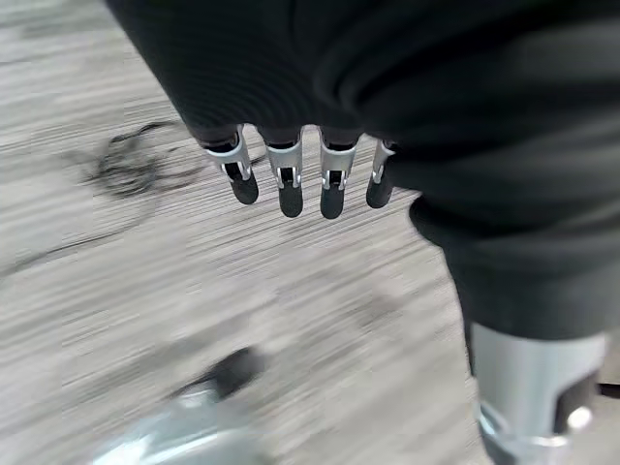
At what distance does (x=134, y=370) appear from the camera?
1.728 feet

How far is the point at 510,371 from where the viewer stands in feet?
0.28

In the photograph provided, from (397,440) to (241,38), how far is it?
78.8cm

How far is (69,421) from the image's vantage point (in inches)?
19.09

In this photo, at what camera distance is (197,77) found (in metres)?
0.08

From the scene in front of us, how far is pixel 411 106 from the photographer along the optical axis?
0.06 meters

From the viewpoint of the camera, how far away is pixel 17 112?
55.4cm

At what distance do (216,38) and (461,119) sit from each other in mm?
54

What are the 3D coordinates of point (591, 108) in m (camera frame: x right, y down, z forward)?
(0.045, -0.024, 0.049)

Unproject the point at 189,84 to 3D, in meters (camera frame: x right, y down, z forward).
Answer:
(-0.033, -0.043, 0.078)

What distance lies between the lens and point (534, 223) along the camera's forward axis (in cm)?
6.2

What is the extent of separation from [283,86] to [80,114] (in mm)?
710

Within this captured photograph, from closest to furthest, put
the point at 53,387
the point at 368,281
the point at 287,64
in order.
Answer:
the point at 287,64
the point at 53,387
the point at 368,281

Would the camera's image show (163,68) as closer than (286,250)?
Yes

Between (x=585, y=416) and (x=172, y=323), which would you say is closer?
(x=585, y=416)

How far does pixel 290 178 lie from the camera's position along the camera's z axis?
178 millimetres

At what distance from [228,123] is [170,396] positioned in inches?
22.89

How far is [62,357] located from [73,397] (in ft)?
0.22

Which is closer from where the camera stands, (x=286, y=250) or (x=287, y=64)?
(x=287, y=64)

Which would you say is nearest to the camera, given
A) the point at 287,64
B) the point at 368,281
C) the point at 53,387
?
the point at 287,64

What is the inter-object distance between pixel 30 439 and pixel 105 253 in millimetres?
311

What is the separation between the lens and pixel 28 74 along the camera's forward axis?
56.8 cm

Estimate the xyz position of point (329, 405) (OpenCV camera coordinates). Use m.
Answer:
(0.028, 0.322, 0.628)
